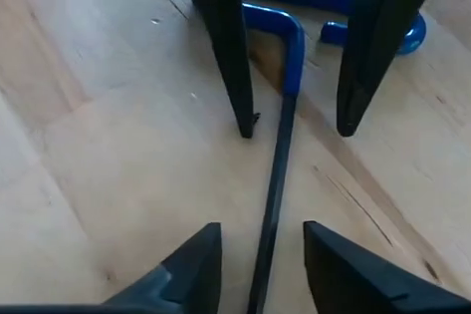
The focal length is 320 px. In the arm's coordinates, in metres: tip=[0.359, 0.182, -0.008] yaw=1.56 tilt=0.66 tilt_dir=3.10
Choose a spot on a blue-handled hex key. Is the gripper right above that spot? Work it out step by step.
Blue-handled hex key: pixel (273, 189)
Spot straight below the gripper: (264, 235)
Gap right in the image ≈ 0.004 m
Gap up in the image ≈ 0.017 m
Image right, in the arm's axes = (cos(yaw), sin(yaw)) = (cos(1.56), sin(1.56)) = (0.011, 1.000)
Image up, in the arm's axes = (-sin(yaw), cos(yaw)) = (-1.000, 0.011)
Move = gap right × image right + gap up × image up = 0.004 × (0.011, 1.000) + 0.017 × (-1.000, 0.011) = (-0.017, 0.004) m
Goal = tip + move = (0.359, 0.182) + (-0.017, 0.004) = (0.342, 0.186) m
Length of the move = √((-0.017)² + 0.004²) = 0.017 m
Lined up (within 0.02 m)? 0.017 < 0.02, so yes
